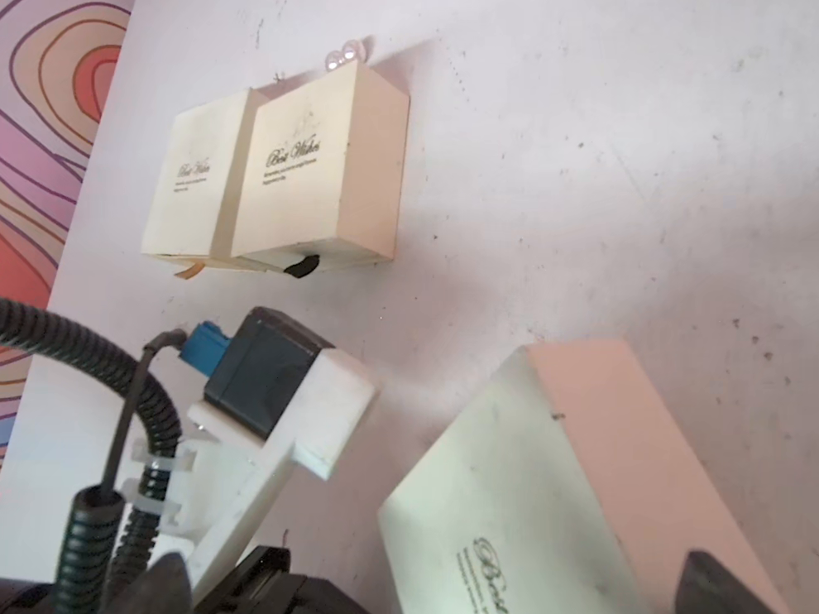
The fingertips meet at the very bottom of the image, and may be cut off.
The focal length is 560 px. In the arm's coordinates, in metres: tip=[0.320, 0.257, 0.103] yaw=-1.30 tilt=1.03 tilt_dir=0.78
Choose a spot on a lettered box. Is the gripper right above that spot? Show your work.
Lettered box: pixel (522, 588)
Spot straight below the gripper: (522, 572)
Gap right in the image: about -0.001 m
Gap up in the image: about -0.003 m
Image right, in the arm's axes = (cos(yaw), sin(yaw)) = (cos(-1.30), sin(-1.30)) = (0.267, -0.964)
Image up, in the arm's axes = (-sin(yaw), cos(yaw)) = (0.964, 0.267)
Move = gap right * image right + gap up * image up = -0.001 * (0.267, -0.964) + (-0.003) * (0.964, 0.267) = (-0.003, 0.000) m
Goal = tip + move = (0.320, 0.257) + (-0.003, 0.000) = (0.317, 0.257) m
Length of the move = sqrt((-0.003)^2 + 0.000^2) = 0.003 m
Lined up (within 0.02 m)? 0.003 < 0.02, so yes
